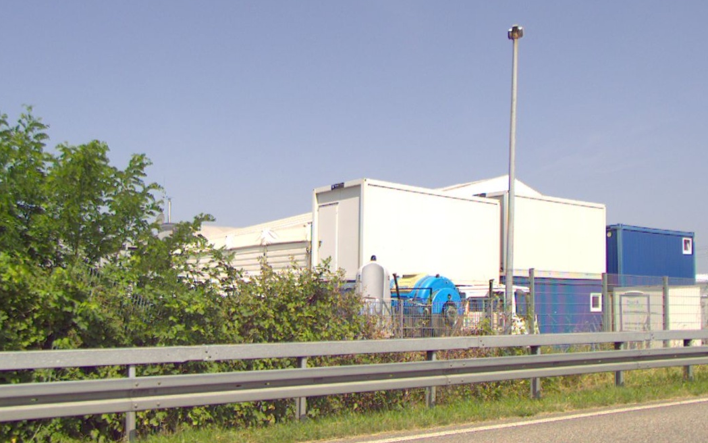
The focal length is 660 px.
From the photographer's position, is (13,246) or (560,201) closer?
(13,246)

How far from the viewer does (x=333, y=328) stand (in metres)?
9.42

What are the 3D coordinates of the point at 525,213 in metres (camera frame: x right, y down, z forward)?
(5.87, -0.23, 24.37)

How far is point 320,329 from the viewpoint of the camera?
9321 mm

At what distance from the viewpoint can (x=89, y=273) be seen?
7.99 meters

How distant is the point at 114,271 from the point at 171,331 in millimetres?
1522

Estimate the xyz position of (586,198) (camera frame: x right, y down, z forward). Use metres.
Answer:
(8.76, -0.75, 27.03)

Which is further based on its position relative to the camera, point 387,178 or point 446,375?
point 387,178

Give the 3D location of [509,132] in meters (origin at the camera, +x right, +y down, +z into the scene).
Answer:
(2.93, -1.62, 13.54)

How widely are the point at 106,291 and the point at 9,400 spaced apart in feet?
8.19

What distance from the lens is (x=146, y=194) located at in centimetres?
857

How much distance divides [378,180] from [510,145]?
22.2 feet

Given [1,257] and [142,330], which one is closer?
[1,257]

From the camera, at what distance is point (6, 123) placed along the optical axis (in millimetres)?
8776

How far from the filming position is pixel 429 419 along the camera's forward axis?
7378mm

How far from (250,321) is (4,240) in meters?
3.36

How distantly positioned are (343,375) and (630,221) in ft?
80.9

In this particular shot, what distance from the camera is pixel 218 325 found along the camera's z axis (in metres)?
8.89

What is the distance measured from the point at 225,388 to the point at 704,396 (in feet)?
23.7

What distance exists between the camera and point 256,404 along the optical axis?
8868 mm

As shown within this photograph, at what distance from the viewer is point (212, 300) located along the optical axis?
317 inches

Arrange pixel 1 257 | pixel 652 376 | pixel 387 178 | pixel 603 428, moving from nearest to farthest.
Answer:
pixel 1 257, pixel 603 428, pixel 652 376, pixel 387 178

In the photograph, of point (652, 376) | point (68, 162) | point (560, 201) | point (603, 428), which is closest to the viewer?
point (603, 428)
